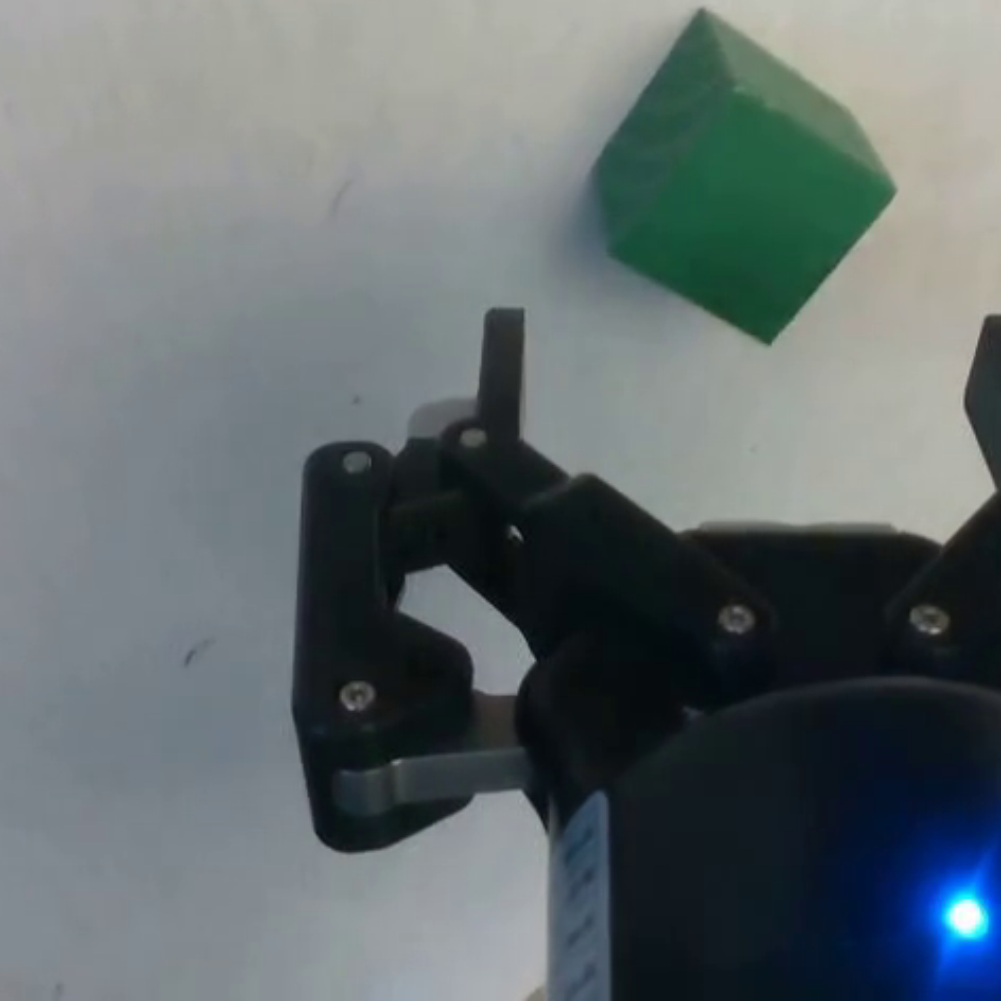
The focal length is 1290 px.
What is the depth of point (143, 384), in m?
0.38
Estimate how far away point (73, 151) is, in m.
0.33
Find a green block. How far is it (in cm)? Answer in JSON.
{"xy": [741, 179], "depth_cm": 29.3}
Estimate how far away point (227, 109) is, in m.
0.33
